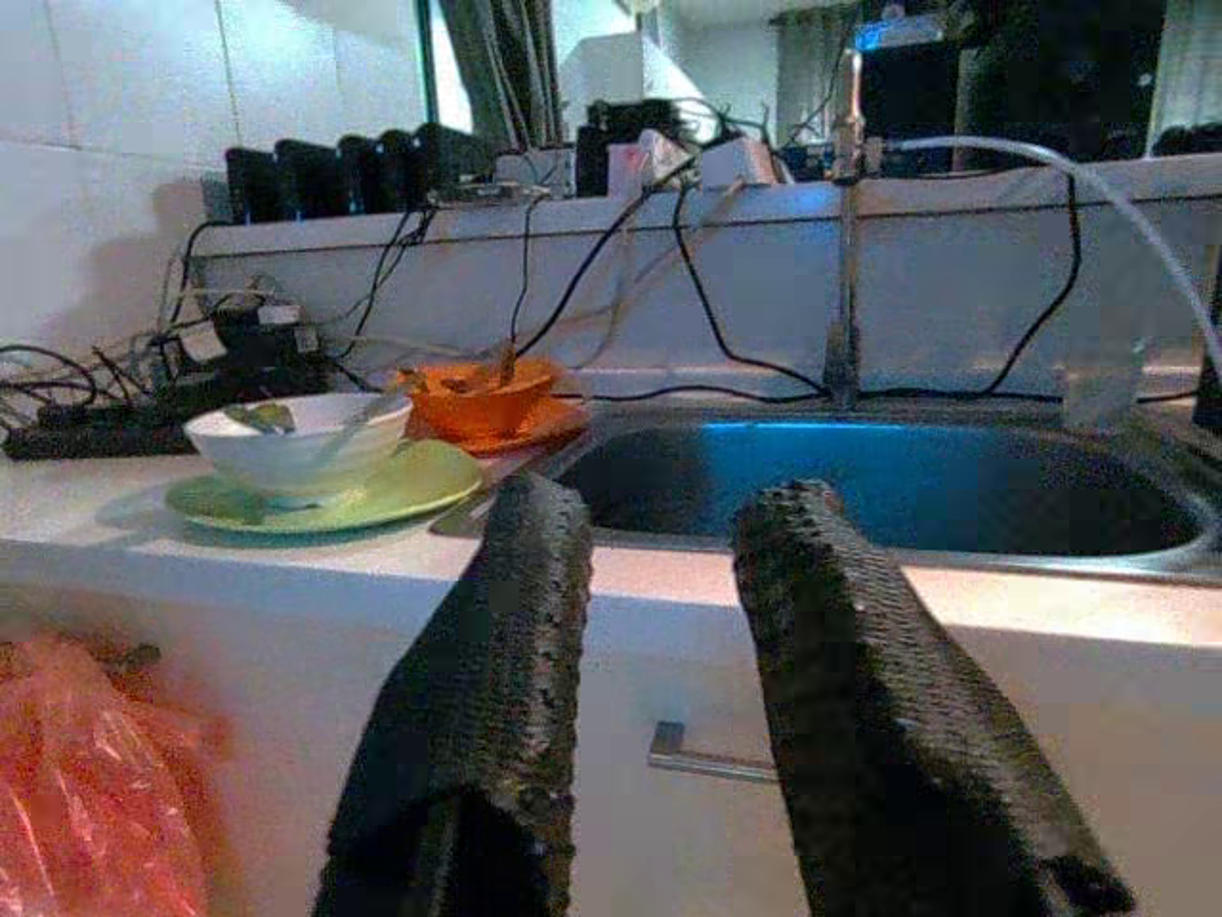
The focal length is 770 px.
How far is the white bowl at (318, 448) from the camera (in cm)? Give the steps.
Actual size ≈ 12.9 cm
Edges: (208, 460), (398, 441)
Size in pixels = √((398 − 208)² + (460 − 441)²) = 191 px
Depth = focal length × actual size ÷ size in pixels = 770 × 12.9 ÷ 191 = 52.0 cm
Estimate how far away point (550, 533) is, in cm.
8.9
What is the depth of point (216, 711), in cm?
54.2
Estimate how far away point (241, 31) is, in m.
1.168
